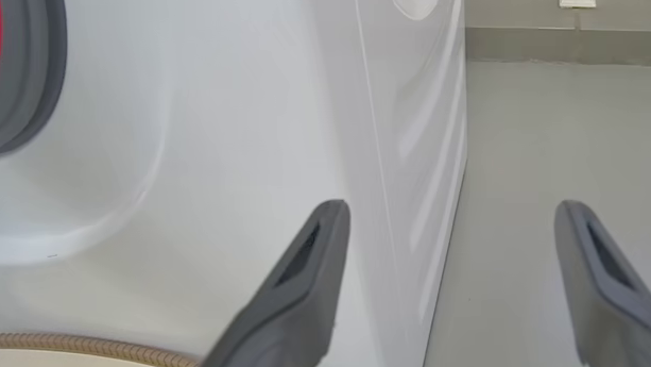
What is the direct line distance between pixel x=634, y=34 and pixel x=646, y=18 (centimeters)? Best guess: 7.1cm.
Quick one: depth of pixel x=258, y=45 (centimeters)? 23.1cm.
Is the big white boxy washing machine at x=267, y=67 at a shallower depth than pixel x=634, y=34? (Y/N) Y.
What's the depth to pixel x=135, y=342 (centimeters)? 44.6cm or so.
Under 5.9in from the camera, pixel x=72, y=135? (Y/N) N.
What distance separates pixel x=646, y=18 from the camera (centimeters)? Maybe 91.6cm.
